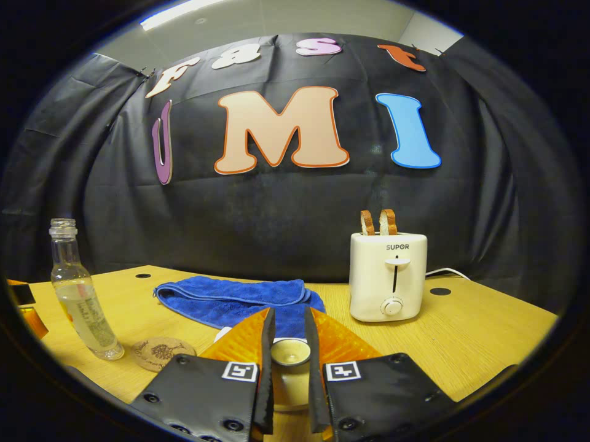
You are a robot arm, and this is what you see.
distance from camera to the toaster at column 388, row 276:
11.1 in
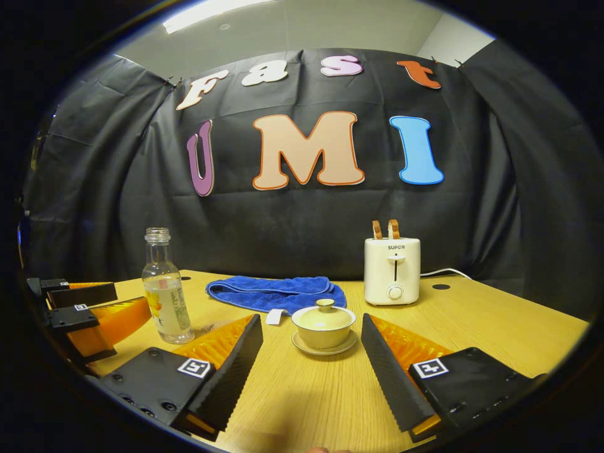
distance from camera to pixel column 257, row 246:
28.9 in
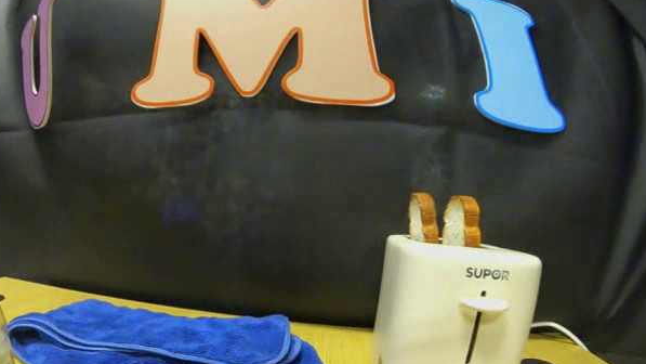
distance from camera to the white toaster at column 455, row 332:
9.6 in
